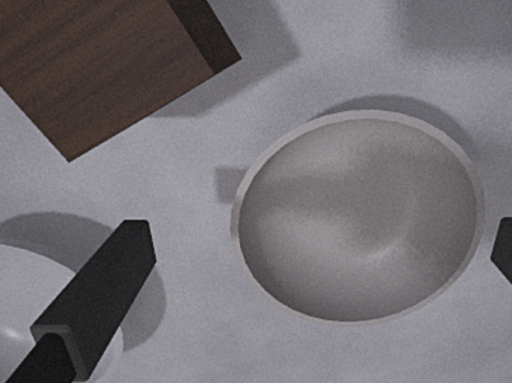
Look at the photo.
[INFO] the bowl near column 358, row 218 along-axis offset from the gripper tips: 1.4 inches.
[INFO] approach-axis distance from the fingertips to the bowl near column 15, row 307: 1.4 inches.
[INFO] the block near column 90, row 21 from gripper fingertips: 3.4 inches.
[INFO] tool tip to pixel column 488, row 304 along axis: 1.5 inches.
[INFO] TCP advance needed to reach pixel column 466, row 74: 1.6 inches.
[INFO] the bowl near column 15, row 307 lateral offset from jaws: Left 5.8 inches.
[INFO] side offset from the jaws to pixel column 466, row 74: Right 2.3 inches.
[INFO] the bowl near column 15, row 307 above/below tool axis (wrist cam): Down 2.6 inches.
